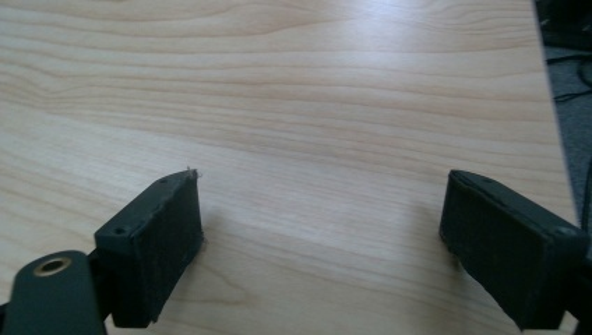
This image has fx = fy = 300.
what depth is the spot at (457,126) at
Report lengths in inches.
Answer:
That's 4.8 inches.
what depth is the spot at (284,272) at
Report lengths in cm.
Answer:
That's 9.6 centimetres.
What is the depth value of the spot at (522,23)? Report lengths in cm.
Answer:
That's 14.9 centimetres.
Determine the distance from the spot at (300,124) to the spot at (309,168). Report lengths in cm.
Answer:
About 2.0 centimetres apart.
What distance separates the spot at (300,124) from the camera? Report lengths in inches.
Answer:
Looks like 4.8 inches.
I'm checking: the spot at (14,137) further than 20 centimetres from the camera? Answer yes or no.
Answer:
no
